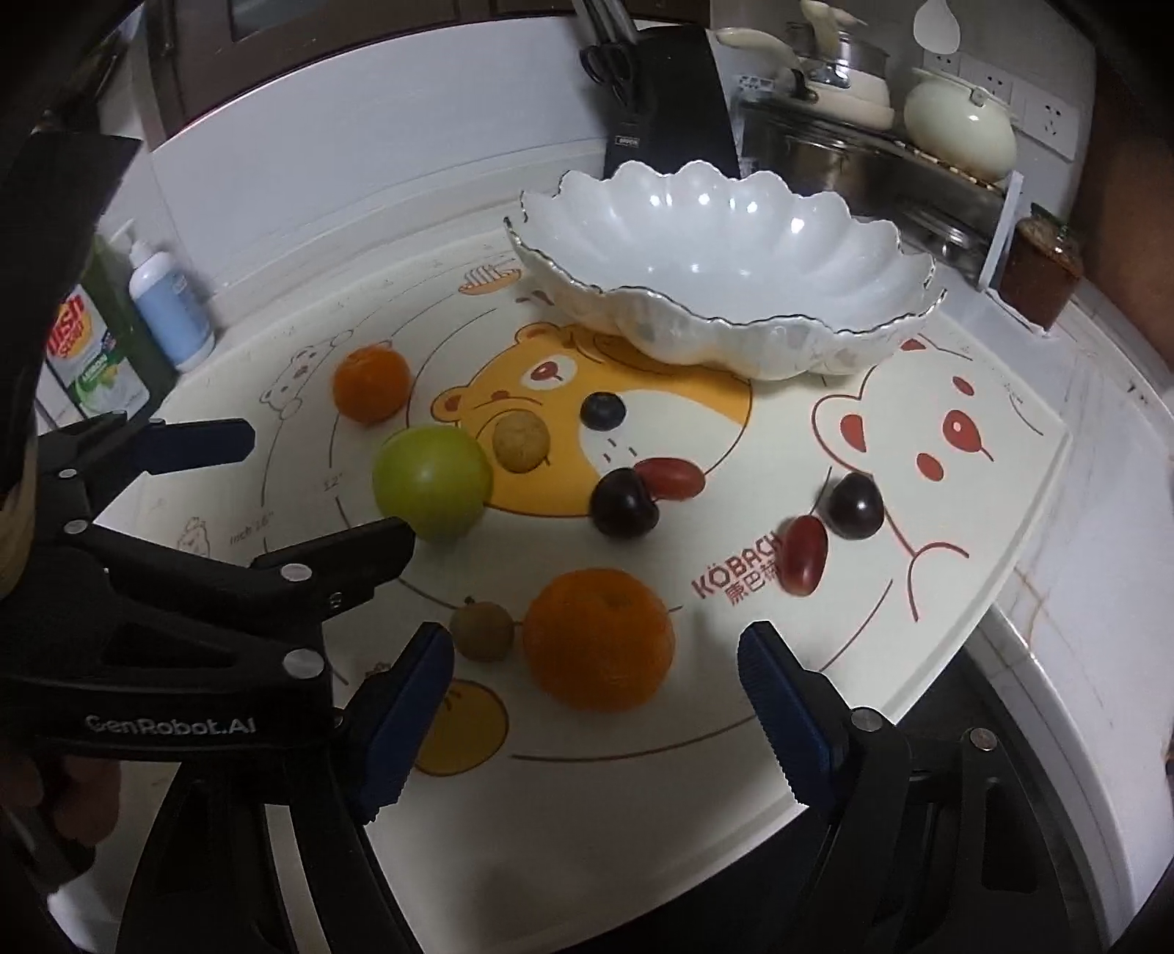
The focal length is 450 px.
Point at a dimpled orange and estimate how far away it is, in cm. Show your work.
Location: (596, 634)
Edge pixels: (522, 639), (674, 639)
Span in pixels = 674 − 522 = 152 px
Real span ≈ 4.6 cm
Distance = focal length × real span / span in pixels = 450 × 4.6 / 152 = 13.6 cm
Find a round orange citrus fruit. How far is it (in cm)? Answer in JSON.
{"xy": [373, 379], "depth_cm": 21.4}
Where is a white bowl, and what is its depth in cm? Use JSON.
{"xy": [748, 276], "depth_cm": 30.4}
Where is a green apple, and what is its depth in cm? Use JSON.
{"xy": [430, 475], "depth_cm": 16.1}
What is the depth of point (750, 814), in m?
0.120
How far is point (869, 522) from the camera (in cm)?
16.4
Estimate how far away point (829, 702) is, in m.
0.071
